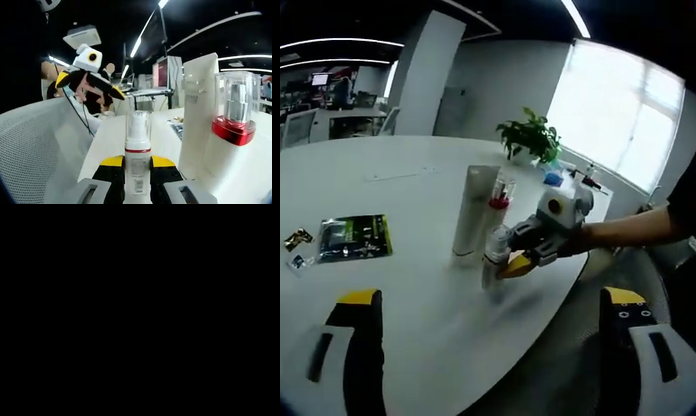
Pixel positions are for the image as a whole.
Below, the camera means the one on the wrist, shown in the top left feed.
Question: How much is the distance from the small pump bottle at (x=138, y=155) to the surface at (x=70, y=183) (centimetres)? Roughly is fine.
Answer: 19 cm

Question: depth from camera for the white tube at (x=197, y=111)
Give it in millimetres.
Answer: 92 mm

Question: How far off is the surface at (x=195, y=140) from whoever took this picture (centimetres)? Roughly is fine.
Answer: 9 cm

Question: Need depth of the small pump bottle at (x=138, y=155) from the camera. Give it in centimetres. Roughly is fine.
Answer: 9 cm

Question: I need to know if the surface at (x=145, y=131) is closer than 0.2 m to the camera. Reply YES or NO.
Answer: YES

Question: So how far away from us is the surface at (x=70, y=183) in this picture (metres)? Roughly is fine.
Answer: 0.12 m

